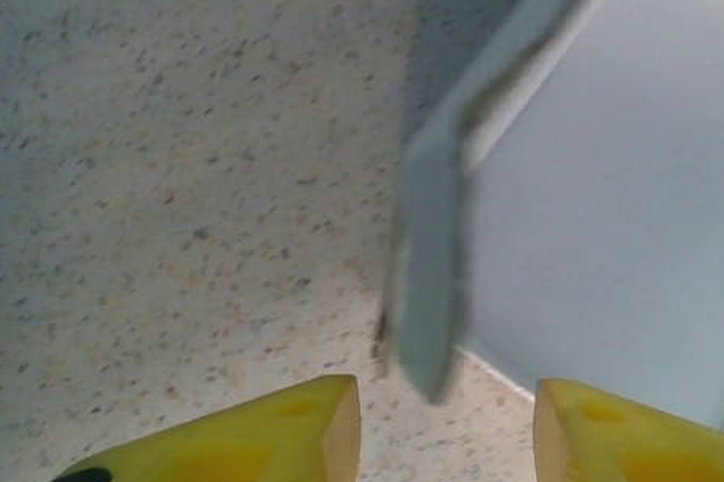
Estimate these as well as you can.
Tell me if the tool tip is pointed at the white paper box at 699,169 with no more than 2 inches of miss. True or false?
=> false
How much more forward travel do the fingers need to be level with the white paper box at 699,169? A rough figure will do.
=> about 6 inches
